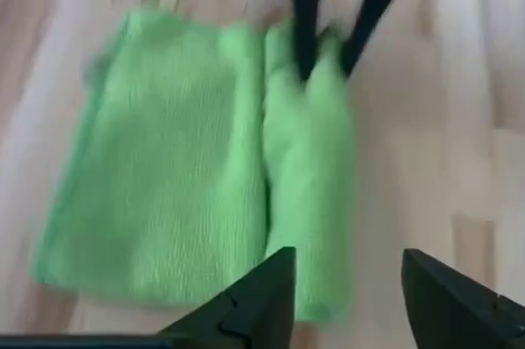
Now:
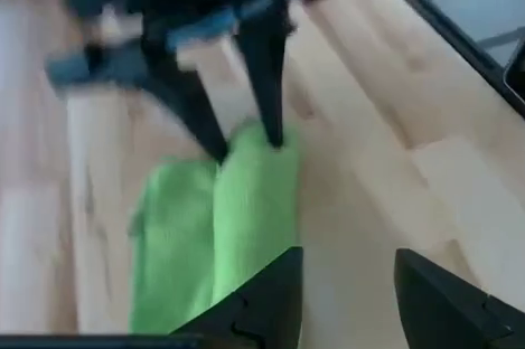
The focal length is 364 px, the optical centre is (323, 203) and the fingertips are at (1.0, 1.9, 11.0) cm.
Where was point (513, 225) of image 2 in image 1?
out of view
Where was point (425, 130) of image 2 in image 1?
[517, 119]
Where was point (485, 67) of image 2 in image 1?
out of view
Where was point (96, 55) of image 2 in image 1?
out of view
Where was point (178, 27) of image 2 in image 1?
out of view
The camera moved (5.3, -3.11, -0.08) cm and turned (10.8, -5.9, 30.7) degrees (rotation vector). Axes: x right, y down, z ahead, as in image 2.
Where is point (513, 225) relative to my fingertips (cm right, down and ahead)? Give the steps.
Match in image 1: out of view, so can't triangulate
Depth ≈ 21.7 cm
Right of the camera = (x - centre x) · depth / focal length = (513 - 323) · 21.7 / 364 = 11.3 cm
Down from the camera = (y - centre y) · depth / focal length = (225 - 203) · 21.7 / 364 = 1.3 cm
From the fingertips = (right, down, depth) - fingertips = (11.3, 1.3, 21.7) - (1.0, 1.9, 11.0) = (10.3, -0.6, 10.7) cm
Between the fingers? no
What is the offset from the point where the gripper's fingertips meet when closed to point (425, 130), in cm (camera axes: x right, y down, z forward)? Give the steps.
Match in image 1: (517, 119)
Lens distortion: small
With the camera's turn undone = (517, 119) rotated by (-10.8, 5.9, -30.7) degrees = (501, 87)
Shift in x = 501 - 425 = 76 px
Pixels from centre = 501 - 323 = 178 px
Depth = (focal length · move right - pixels from centre · move ahead) / shift = (364 · 5.3 - 178 · (-0.08)) / 76 = (1929.2 - (-14.24)) / 76 = 1943.44 / 76 = 25.6 cm
Right of the camera = (x - centre x) · depth / focal length = (425 - 323) · 25.6 / 364 = 7.2 cm
Down from the camera = (y - centre y) · depth / focal length = (130 - 203) · 25.6 / 364 = -5.1 cm
From the fingertips = (right, down, depth) - fingertips = (7.2, -5.1, 25.6) - (1.0, 1.9, 11.0) = (6.2, -7.0, 14.6) cm
Between the fingers? no
